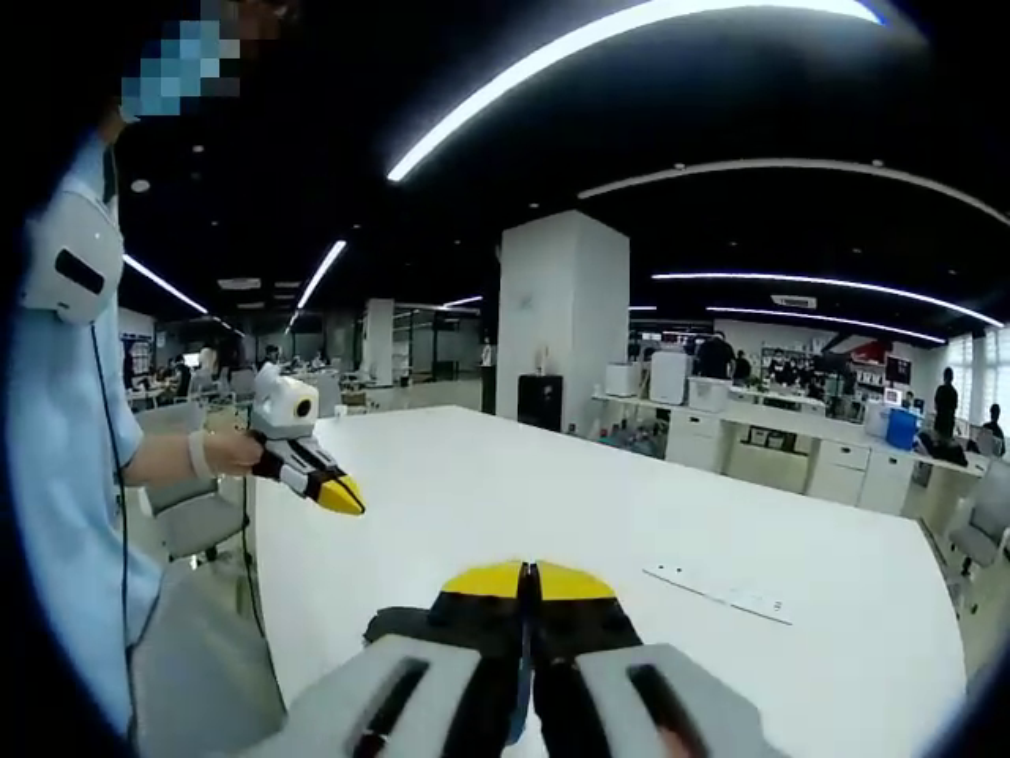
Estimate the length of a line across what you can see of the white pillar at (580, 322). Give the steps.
Real size ≈ 138.7 cm
Endpoints: (499, 319), (629, 324)
Apparent size = √((629 − 499)² + (324 − 319)²) = 130 px
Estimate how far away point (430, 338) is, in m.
5.51
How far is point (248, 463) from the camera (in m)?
0.28
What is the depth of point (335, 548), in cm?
50.9
